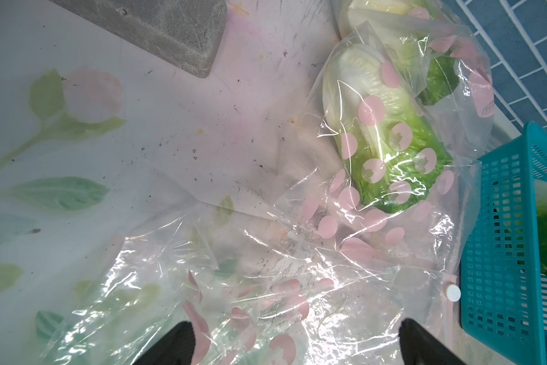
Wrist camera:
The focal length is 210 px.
1. Report the distance the teal basket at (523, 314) lies ahead of the fingertips along the gripper's heading. Answer in cm.
roughly 12.2 centimetres
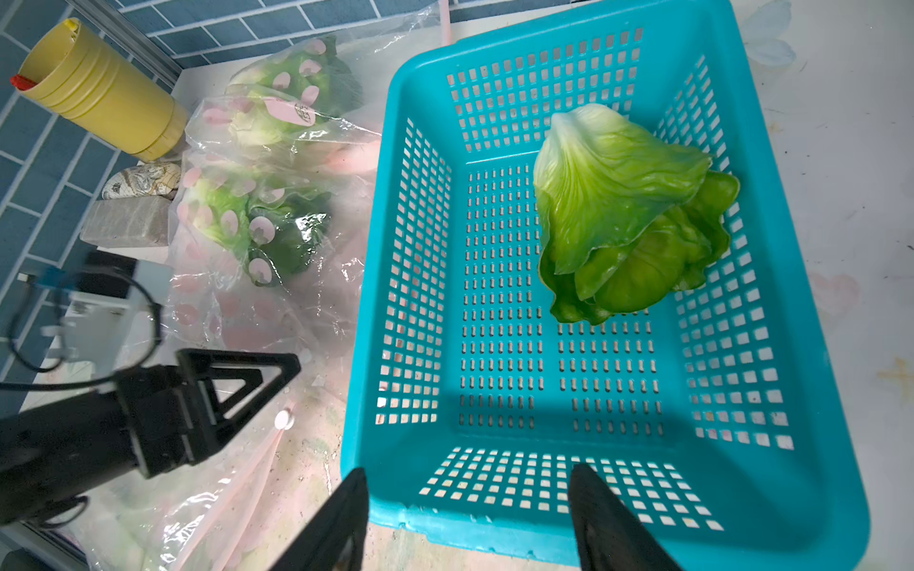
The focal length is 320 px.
2. Report the distance the teal plastic basket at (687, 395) lies ahead of the fingertips along the gripper's heading. Answer in cm.
roughly 12.4 centimetres
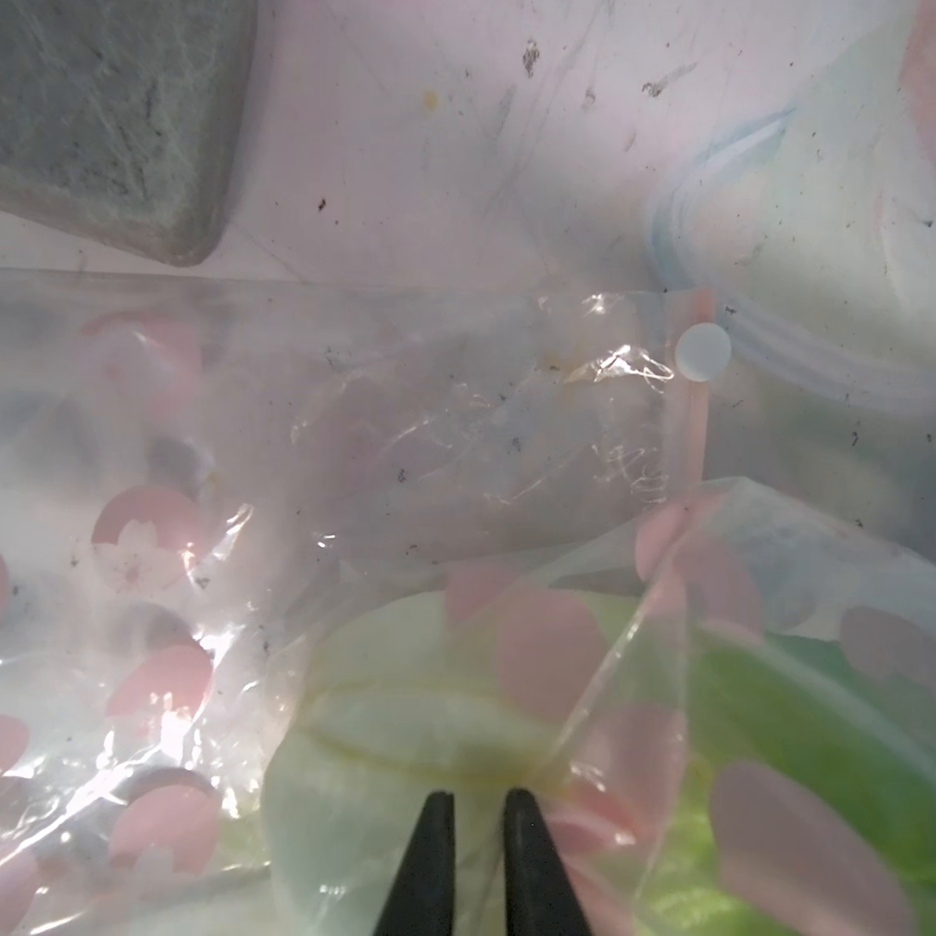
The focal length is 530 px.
3. Report the distance the grey block lies ahead of the fingertips along the gripper's heading. Answer in cm.
roughly 5.6 centimetres
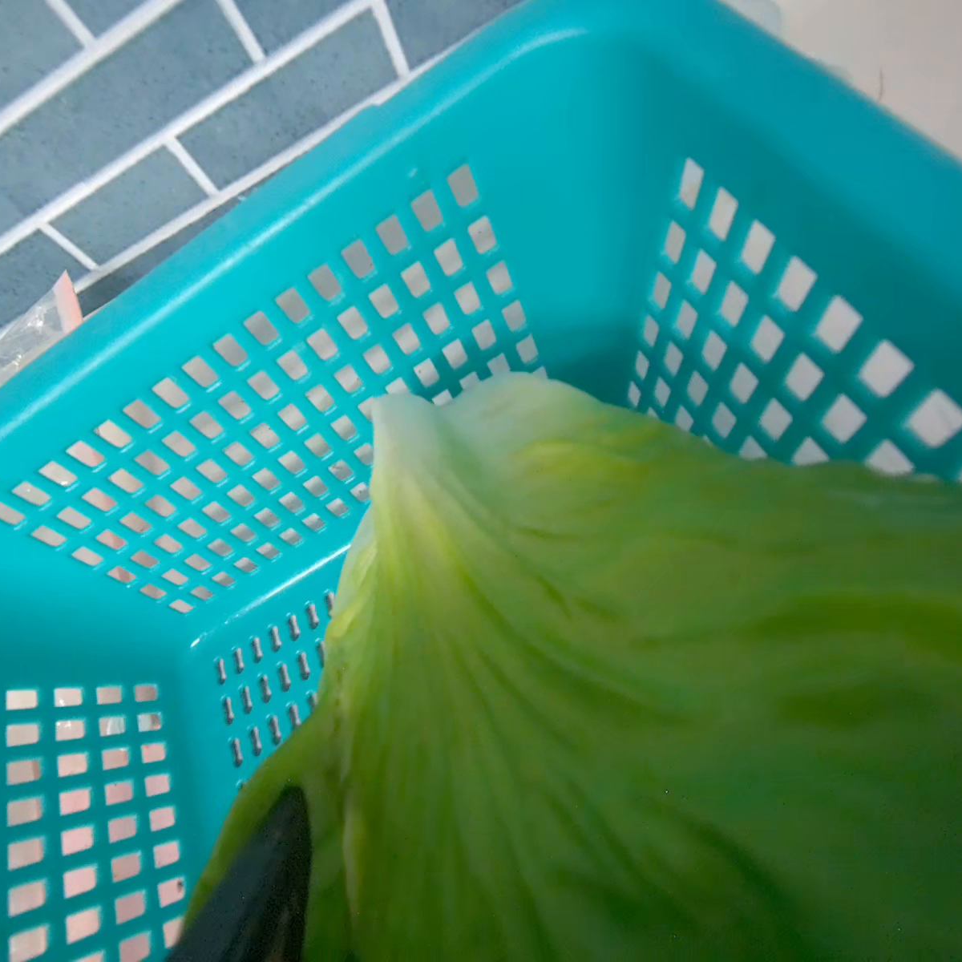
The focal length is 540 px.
4. Report the distance the teal plastic basket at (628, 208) lies ahead of the fingertips along the gripper's heading. Answer in cm.
roughly 8.8 centimetres
